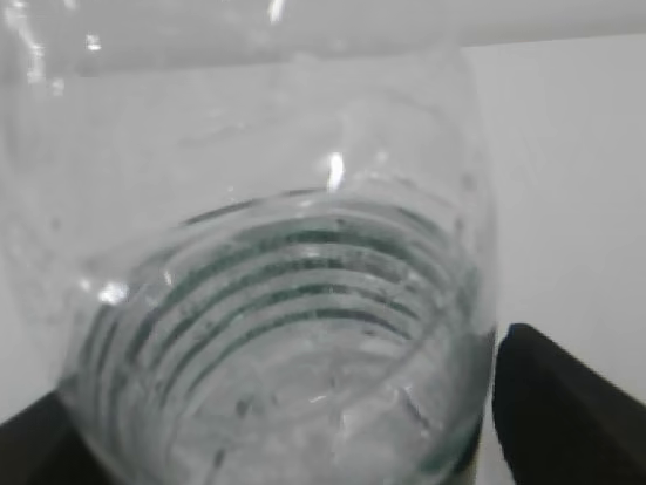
(1) how much deeper in the frame is point (x=249, y=69) than point (x=626, y=104)
Solution: 7.2 centimetres
(2) Estimate the distance from the camera to point (x=573, y=1).
Solution: 33.5 centimetres
(3) which is deeper point (x=593, y=456) or point (x=395, y=72)
Solution: point (x=395, y=72)
